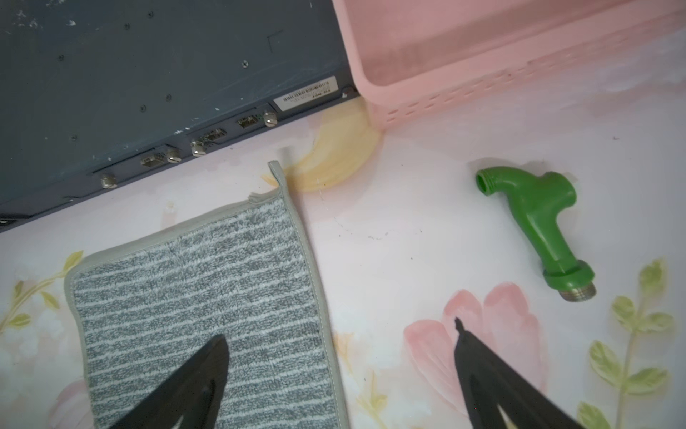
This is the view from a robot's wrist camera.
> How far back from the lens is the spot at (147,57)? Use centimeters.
Estimated at 20.1 cm.
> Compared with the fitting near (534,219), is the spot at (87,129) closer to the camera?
no
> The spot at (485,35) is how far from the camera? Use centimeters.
20.7 cm or so.
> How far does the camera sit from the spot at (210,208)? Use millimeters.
It's roughly 234 mm from the lens.
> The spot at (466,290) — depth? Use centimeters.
About 19.9 cm from the camera.
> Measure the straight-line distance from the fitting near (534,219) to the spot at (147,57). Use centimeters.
I'd say 33.0 cm.
